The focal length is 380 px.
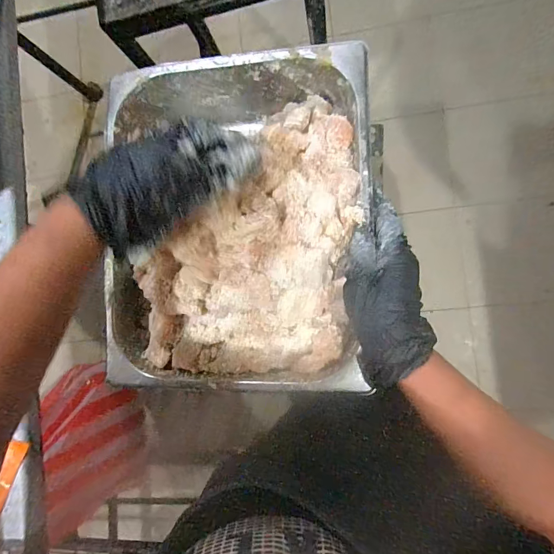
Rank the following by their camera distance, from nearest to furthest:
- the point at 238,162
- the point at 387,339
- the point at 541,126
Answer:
the point at 238,162, the point at 387,339, the point at 541,126

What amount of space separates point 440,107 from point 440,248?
43.2cm

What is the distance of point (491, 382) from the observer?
106.9 cm

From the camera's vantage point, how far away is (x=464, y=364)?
1.086 m

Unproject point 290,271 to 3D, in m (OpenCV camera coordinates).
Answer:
(0.012, -0.004, 0.322)

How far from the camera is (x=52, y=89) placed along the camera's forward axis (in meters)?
1.421

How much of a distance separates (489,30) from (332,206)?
1.107 m

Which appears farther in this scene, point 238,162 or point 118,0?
point 118,0

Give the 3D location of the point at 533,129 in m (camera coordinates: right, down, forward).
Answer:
(0.747, -0.428, 1.093)

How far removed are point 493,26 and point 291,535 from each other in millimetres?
1341

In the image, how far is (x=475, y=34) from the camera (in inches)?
42.01

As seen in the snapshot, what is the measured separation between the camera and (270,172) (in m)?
0.336

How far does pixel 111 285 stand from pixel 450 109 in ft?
3.811

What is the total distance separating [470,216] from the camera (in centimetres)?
112.5

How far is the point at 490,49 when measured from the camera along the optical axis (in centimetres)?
107.0

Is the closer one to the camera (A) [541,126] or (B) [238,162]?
(B) [238,162]

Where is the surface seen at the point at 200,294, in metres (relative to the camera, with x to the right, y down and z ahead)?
(-0.069, 0.015, 0.340)

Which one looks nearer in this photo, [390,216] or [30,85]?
[390,216]

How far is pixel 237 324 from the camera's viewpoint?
1.168 ft

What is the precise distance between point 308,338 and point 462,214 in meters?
0.964

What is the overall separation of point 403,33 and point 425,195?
470mm

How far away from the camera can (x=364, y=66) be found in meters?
0.339

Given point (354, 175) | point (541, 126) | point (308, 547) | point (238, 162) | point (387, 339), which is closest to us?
point (308, 547)
